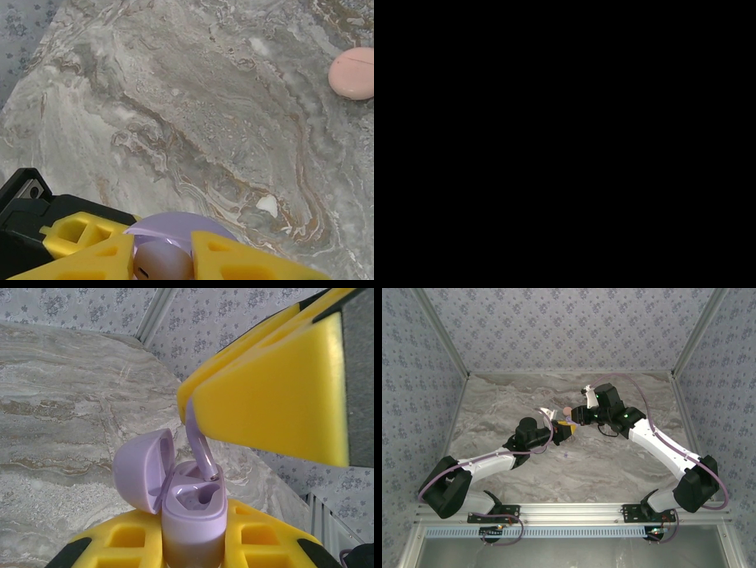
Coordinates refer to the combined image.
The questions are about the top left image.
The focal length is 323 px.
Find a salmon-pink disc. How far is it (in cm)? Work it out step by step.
Location: (360, 73)
Opposite edges: (360, 47), (360, 100)
Size in the image = 100 − 47 = 53 px
Actual size ≈ 4.9 cm
Distance = focal length × actual size / size in the image = 323 × 4.9 / 53 = 29.9 cm
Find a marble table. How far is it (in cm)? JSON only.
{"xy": [224, 52], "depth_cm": 39.2}
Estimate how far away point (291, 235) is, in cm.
28.8
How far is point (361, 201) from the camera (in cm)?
26.9
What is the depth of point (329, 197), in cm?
28.2
